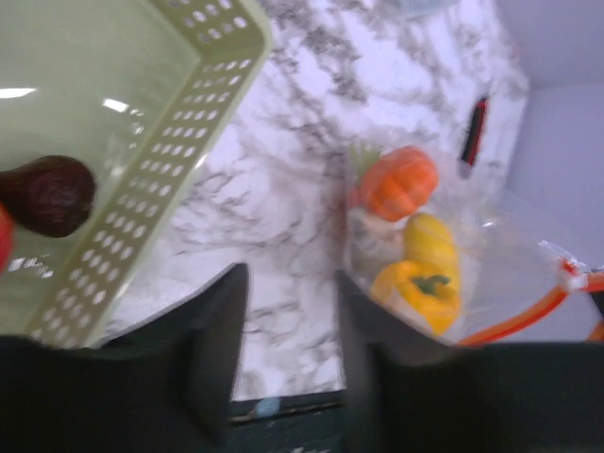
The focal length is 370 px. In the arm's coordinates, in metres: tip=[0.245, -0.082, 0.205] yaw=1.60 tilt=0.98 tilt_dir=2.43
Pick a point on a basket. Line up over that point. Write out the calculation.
Basket: at (179, 60)
Where the gripper would land: (120, 219)
Offset right in the picture ≈ 0.055 m
Offset up in the picture ≈ 0.119 m
Picture right, in the arm's axes = (cos(yaw), sin(yaw)) = (cos(1.60), sin(1.60)) = (-0.029, 1.000)
Picture up, in the arm's axes = (-sin(yaw), cos(yaw)) = (-1.000, -0.029)
Move = offset right * picture right + offset up * picture up = 0.055 * (-0.029, 1.000) + 0.119 * (-1.000, -0.029) = (-0.121, 0.052) m
Target = tip + move = (0.245, -0.082) + (-0.121, 0.052) = (0.124, -0.030) m
Distance to move = sqrt((-0.121)^2 + 0.052^2) = 0.132 m
Lined up before the move (within 0.02 m)? 0.132 >= 0.02, so no
